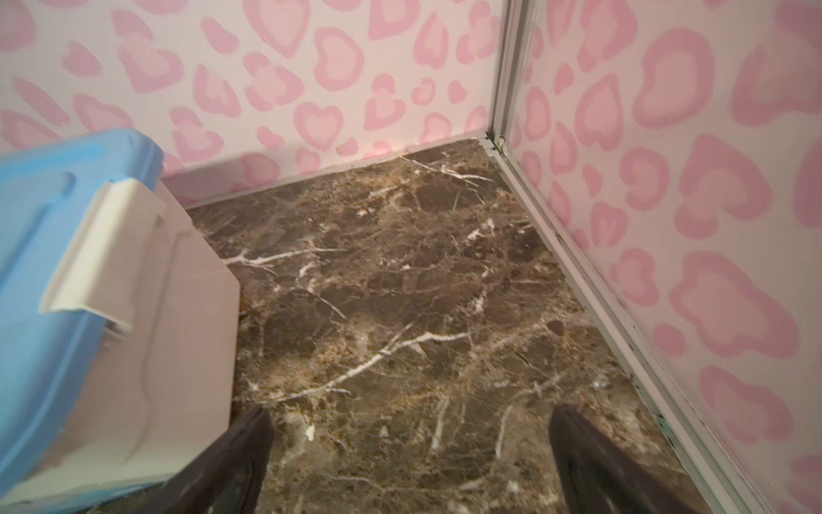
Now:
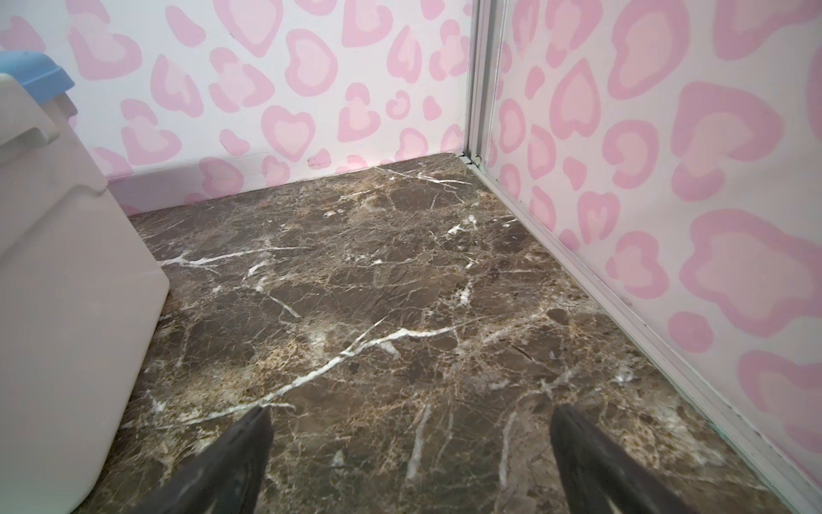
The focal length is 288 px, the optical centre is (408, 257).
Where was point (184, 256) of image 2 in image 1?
[244, 254]
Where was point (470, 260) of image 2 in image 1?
[486, 268]
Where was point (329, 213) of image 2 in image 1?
[361, 213]
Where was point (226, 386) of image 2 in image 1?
[299, 373]
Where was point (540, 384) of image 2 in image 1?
[533, 385]
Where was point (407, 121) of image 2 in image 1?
[432, 106]
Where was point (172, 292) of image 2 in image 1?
[243, 291]
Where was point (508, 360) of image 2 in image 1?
[510, 364]
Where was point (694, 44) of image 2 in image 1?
[715, 98]
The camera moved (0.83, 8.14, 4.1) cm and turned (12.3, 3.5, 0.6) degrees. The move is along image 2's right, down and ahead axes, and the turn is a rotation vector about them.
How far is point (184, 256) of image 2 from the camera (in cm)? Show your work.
Same point in image 1: (244, 254)
Lens distortion: small
With the camera's turn undone = (244, 254) rotated by (-12.3, -3.5, -0.6) degrees = (216, 320)
Shift in y = 320 − 256 = 64 px
Pixels from centre = 320 − 257 = 63 px
Depth = (focal length × move down − pixels from centre × move ahead) / shift = (288 × 8.14 − 63 × 4.1) / 64 = (2344.32 − 258.3) / 64 = 2086.02 / 64 = 32.6 cm
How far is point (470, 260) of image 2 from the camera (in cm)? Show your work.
Same point in image 1: (486, 268)
Lens distortion: small
With the camera's turn undone = (486, 268) rotated by (-12.3, -3.5, -0.6) degrees = (470, 330)
Shift in y = 330 − 260 = 70 px
Pixels from centre = 330 − 257 = 73 px
Depth = (focal length × move down − pixels from centre × move ahead) / shift = (288 × 8.14 − 73 × 4.1) / 70 = (2344.32 − 299.3) / 70 = 2045.02 / 70 = 29.2 cm
